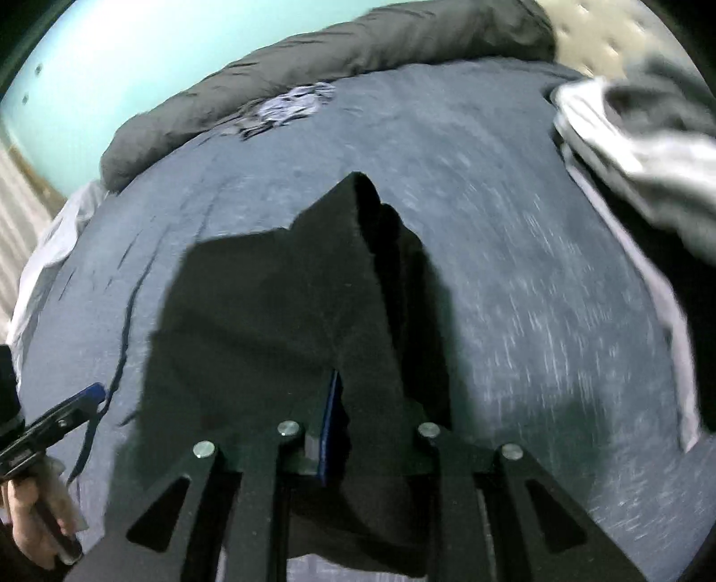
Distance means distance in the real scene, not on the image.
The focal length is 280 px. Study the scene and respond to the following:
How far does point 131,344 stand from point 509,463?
16.22 inches

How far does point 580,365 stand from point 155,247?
56.6 centimetres

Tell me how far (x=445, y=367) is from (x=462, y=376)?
0.013m

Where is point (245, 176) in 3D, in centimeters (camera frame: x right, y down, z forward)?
(-18.8, -21.8, 39.5)

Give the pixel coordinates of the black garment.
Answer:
(278,313)

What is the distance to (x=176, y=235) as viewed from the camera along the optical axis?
36.6cm

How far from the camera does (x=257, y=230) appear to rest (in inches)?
11.77

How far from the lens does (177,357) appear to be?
0.144 m

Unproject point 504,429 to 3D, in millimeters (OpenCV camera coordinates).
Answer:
(85, 71, 132)

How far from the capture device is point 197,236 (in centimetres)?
33.8

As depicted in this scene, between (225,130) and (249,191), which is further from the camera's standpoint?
(225,130)

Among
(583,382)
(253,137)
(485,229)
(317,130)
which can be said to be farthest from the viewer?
(253,137)

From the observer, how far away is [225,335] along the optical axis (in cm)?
14.2

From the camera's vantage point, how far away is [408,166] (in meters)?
0.288

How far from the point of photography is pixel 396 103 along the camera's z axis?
0.410m

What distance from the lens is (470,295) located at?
0.186m

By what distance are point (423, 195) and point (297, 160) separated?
224mm

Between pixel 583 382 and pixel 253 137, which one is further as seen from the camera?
pixel 253 137
